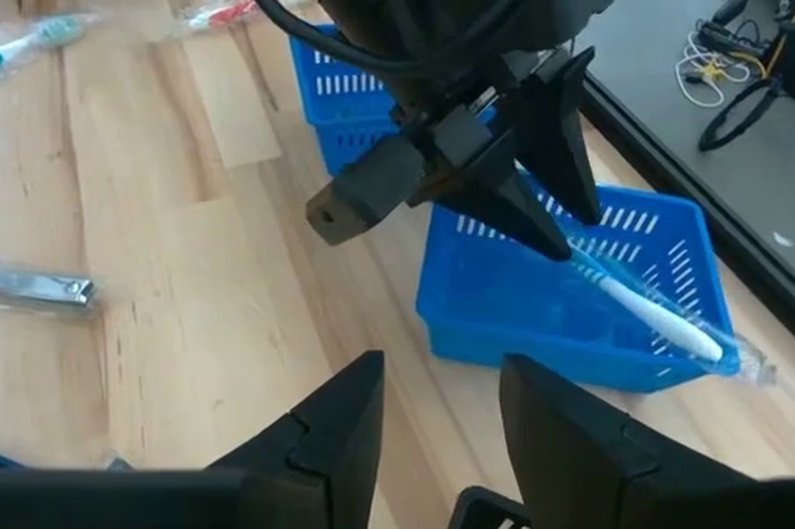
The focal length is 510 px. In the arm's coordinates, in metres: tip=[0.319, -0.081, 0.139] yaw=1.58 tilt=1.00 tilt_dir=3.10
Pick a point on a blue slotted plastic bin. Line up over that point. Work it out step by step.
Blue slotted plastic bin: at (505, 301)
Where the gripper would land: (403, 523)
Offset right in the image ≈ 0.061 m
Offset up in the image ≈ 0.123 m
Image right, in the arm's axes = (cos(yaw), sin(yaw)) = (cos(1.58), sin(1.58)) = (-0.009, 1.000)
Image up, in the arm's axes = (-sin(yaw), cos(yaw)) = (-1.000, -0.009)
Move = offset right * image right + offset up * image up = 0.061 * (-0.009, 1.000) + 0.123 * (-1.000, -0.009) = (-0.124, 0.060) m
New position = tip + move = (0.319, -0.081) + (-0.124, 0.060) = (0.195, -0.021) m
Length of the move = sqrt((-0.124)^2 + 0.060^2) = 0.138 m
Already lined up (within 0.02 m)? 0.138 >= 0.02, so no
